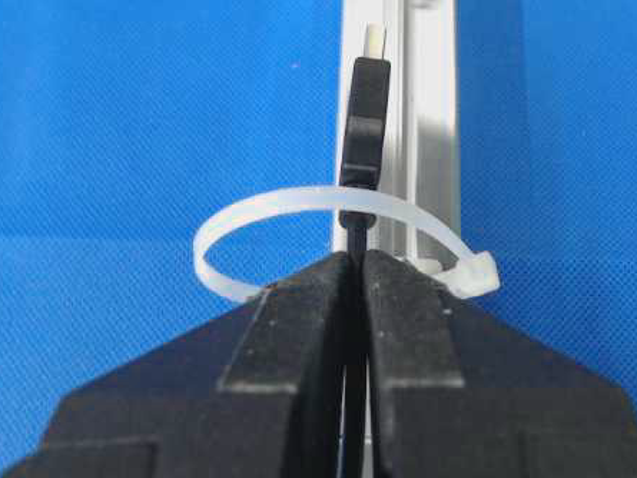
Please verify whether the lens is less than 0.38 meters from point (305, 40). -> Yes
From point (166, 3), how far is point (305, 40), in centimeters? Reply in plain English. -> distance from point (166, 3) to point (305, 40) is roughly 4.5 centimeters
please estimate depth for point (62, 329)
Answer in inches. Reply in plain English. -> The distance between the lens and point (62, 329) is 9.3 inches.
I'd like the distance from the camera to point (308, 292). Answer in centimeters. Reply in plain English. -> Relative to the camera, point (308, 292) sits at a depth of 12.8 centimeters.
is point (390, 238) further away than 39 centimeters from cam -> No
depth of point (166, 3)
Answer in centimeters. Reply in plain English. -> From the viewpoint of this photo, point (166, 3) is 28.3 centimeters away.
